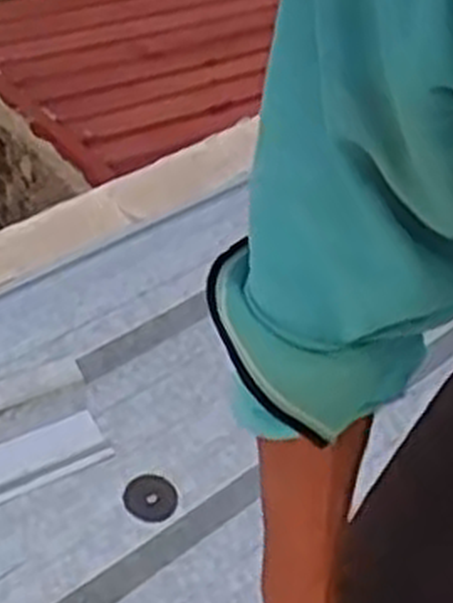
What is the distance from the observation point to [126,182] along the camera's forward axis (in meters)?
2.111

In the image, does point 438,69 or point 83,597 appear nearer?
point 438,69

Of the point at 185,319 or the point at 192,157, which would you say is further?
the point at 192,157

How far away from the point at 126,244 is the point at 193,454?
524mm

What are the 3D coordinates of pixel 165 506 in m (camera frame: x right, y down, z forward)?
(-0.090, 0.294, 1.465)

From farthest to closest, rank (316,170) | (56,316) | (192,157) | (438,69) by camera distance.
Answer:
(192,157) → (56,316) → (316,170) → (438,69)

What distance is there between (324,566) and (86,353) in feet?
3.678

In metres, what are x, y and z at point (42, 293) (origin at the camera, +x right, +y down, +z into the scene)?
(-0.336, -0.016, 1.797)

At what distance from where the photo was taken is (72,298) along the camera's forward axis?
1.761 meters

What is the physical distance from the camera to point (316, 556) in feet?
1.907

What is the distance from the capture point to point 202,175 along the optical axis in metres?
2.144

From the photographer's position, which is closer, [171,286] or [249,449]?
[249,449]

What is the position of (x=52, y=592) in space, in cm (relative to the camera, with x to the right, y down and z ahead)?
(-23.3, 38.5, 135.3)

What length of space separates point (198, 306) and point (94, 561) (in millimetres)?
557

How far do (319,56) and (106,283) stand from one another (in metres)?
1.455

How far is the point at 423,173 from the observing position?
0.363 m

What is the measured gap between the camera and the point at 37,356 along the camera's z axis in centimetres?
163.9

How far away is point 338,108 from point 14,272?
1.570 metres

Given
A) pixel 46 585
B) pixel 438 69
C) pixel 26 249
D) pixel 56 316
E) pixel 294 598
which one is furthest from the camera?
pixel 26 249

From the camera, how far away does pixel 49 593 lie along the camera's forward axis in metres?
1.351

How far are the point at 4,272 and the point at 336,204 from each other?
60.27 inches

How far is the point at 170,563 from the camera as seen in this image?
4.779ft

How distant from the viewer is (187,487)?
1.490 meters
